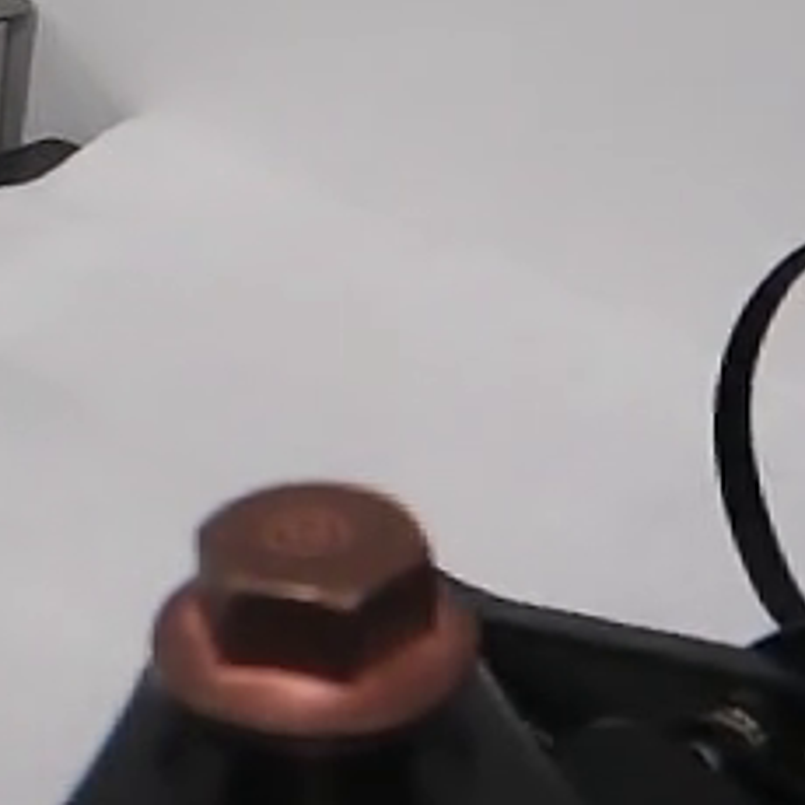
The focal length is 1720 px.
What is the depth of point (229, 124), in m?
0.871
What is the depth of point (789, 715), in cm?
17.5
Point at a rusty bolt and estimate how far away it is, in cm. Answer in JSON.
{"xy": [313, 621], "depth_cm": 9.3}
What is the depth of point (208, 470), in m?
0.606
